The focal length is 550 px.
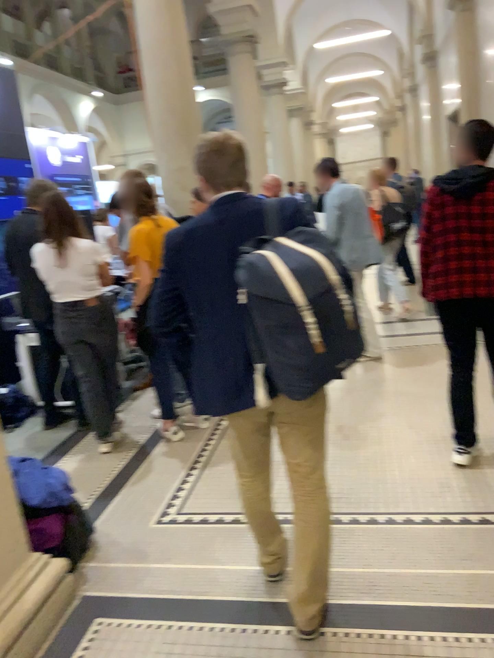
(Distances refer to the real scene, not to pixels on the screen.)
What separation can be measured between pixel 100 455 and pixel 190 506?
102cm

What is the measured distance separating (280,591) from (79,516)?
0.99 meters

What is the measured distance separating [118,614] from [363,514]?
115 centimetres

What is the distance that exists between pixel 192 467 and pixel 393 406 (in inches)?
57.3

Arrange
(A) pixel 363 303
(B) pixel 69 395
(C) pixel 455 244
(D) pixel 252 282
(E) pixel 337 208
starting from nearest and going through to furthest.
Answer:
(D) pixel 252 282 → (C) pixel 455 244 → (B) pixel 69 395 → (E) pixel 337 208 → (A) pixel 363 303

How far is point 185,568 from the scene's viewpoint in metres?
2.34

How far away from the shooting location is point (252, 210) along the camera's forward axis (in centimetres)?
177

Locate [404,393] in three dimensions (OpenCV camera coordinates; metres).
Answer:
(1.13, 0.48, 3.98)

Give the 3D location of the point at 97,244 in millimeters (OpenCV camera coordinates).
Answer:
(-942, -521, 3447)

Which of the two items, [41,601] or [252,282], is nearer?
[252,282]

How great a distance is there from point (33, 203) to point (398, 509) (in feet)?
9.60

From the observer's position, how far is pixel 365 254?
466cm

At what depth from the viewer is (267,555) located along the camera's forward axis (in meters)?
2.18

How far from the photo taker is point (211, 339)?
5.84 ft

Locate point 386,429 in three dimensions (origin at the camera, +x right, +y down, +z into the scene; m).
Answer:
(0.86, 0.64, 3.44)

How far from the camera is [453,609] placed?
1.94m

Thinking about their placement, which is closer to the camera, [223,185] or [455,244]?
[223,185]

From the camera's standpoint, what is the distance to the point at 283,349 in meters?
1.60

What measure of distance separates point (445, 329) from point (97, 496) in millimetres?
2098

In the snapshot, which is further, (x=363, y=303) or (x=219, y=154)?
(x=363, y=303)

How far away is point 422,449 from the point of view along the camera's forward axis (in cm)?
310

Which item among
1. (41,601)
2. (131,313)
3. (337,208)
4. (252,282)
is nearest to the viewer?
(252,282)

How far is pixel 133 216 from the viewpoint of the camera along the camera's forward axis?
152 inches
